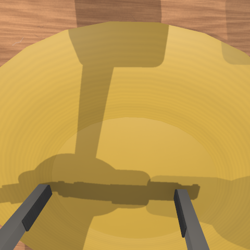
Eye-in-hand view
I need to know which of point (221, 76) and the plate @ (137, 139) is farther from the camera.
the plate @ (137, 139)
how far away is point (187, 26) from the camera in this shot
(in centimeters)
7.9 centimeters
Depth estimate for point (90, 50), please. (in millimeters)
75 millimeters
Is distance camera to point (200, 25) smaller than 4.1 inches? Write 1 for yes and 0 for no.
1
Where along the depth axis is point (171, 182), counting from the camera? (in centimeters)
12.2 centimeters
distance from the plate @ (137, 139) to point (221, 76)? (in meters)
0.063 meters
